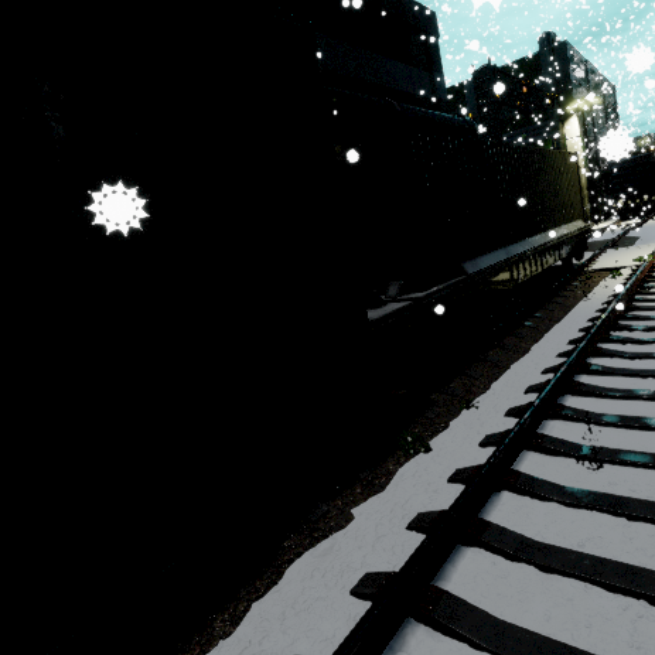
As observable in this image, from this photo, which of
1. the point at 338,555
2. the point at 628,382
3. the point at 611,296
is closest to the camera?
the point at 338,555

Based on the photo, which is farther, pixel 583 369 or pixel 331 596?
pixel 583 369

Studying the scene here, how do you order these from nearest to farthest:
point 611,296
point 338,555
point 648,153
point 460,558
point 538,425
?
1. point 460,558
2. point 338,555
3. point 538,425
4. point 611,296
5. point 648,153

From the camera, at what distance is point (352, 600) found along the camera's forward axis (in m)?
3.34

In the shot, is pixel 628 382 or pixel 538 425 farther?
pixel 628 382

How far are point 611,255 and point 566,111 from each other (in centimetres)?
2437

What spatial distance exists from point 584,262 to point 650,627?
15.3m

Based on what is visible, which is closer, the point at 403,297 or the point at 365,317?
the point at 365,317

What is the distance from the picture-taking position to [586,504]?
356 cm

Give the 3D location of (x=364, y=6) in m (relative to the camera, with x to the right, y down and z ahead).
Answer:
(1.25, -10.57, 14.14)

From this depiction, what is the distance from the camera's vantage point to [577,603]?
2.81m

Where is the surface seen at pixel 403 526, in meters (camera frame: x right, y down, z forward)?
(0.68, 1.71, 3.98)

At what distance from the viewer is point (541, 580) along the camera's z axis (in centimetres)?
307

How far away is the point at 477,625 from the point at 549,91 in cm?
4076

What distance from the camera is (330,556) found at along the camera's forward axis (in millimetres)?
4017

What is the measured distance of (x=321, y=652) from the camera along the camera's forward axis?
299 centimetres

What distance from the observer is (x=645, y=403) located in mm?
4996

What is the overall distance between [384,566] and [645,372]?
4501 millimetres

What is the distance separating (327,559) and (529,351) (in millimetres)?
5773

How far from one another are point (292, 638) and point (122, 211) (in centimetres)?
318

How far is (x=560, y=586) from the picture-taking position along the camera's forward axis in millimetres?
2949

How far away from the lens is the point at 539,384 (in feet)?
19.7

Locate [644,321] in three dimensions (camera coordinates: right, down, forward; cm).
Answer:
(600, -12, 796)
